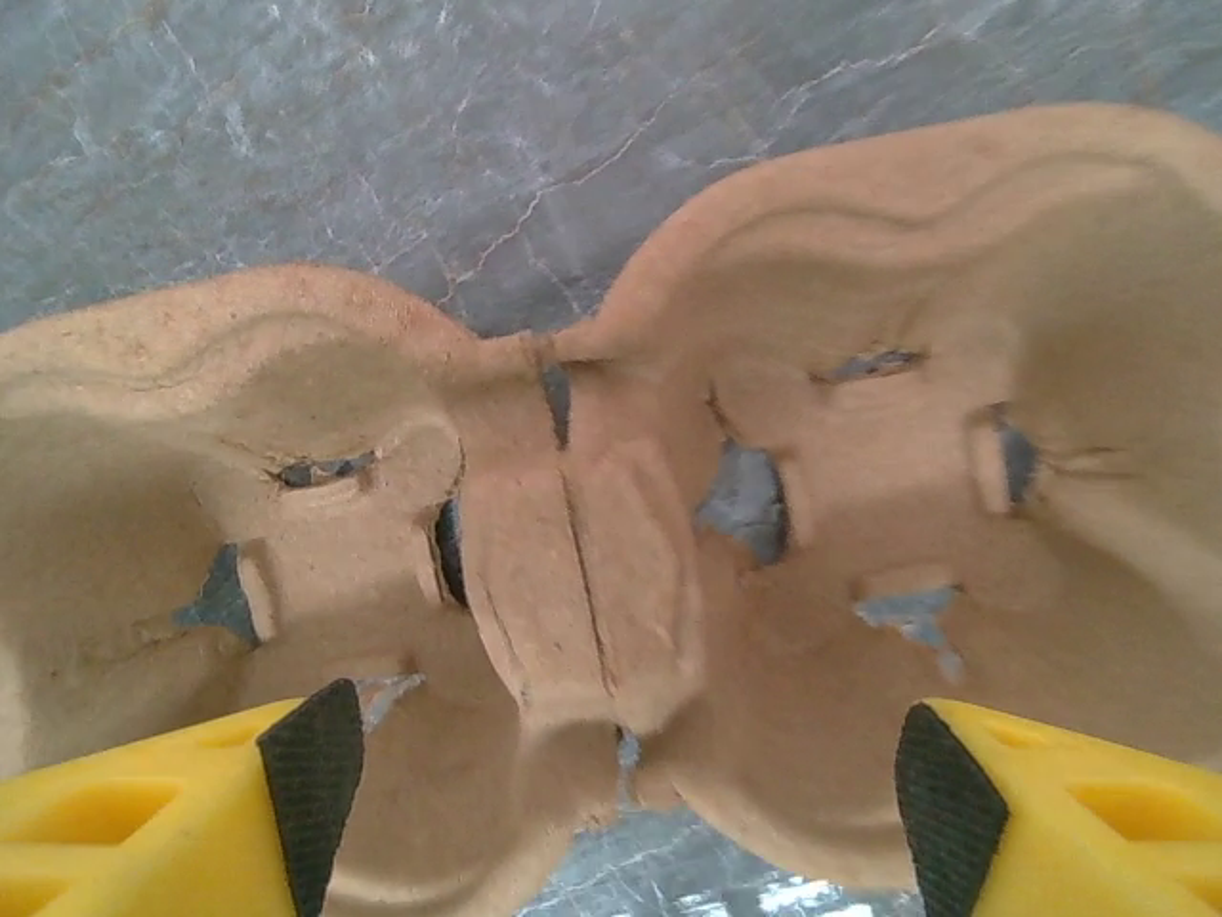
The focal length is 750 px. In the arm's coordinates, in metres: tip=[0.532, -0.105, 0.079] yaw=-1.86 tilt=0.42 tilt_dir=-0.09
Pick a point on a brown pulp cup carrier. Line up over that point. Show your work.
Brown pulp cup carrier: at (1028, 256)
Going straight down, the gripper lands at: (628, 700)
Offset right in the picture: about 0.059 m
Offset up in the picture: about 0.064 m
Picture right, in the arm's axes = (cos(yaw), sin(yaw)) = (cos(-1.86), sin(-1.86)) = (-0.285, -0.958)
Picture up, in the arm's axes = (-sin(yaw), cos(yaw)) = (0.958, -0.285)
Move = offset right * picture right + offset up * picture up = 0.059 * (-0.285, -0.958) + 0.064 * (0.958, -0.285) = (0.044, -0.075) m
Goal = tip + move = (0.532, -0.105) + (0.044, -0.075) = (0.576, -0.180) m
Length of the move = sqrt(0.044^2 + (-0.075)^2) = 0.087 m
Lined up already (within 0.02 m)? 0.087 >= 0.02, so no
